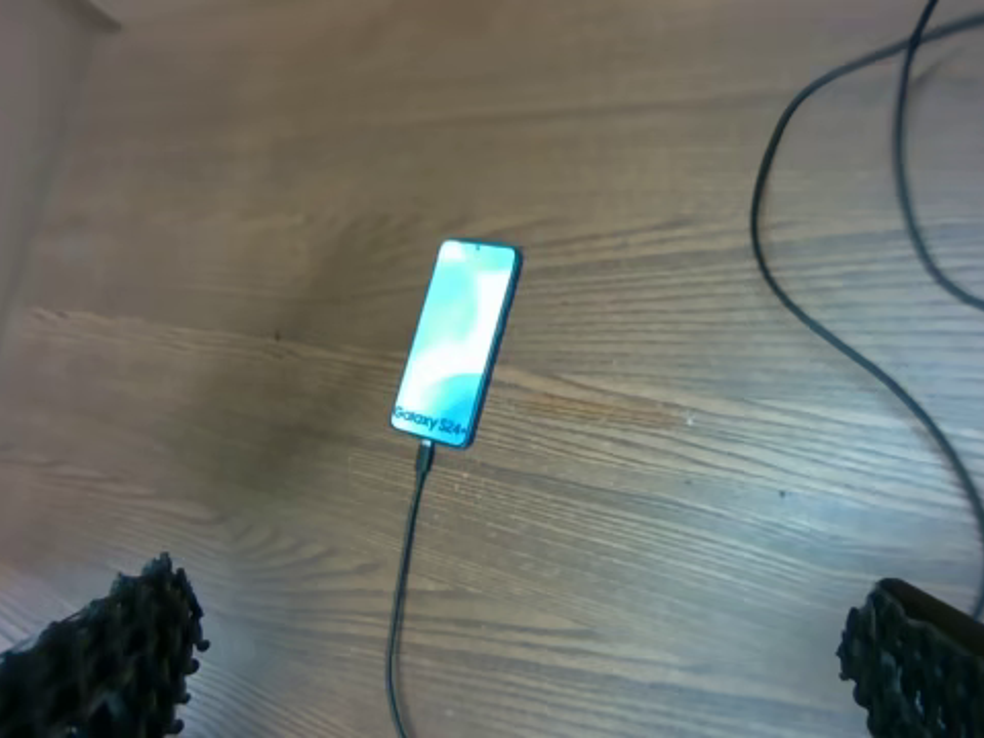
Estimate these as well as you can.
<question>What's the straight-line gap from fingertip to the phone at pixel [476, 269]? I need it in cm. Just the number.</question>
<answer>44.4</answer>
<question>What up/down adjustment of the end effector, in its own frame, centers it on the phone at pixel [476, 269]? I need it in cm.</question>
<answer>down by 7.7</answer>
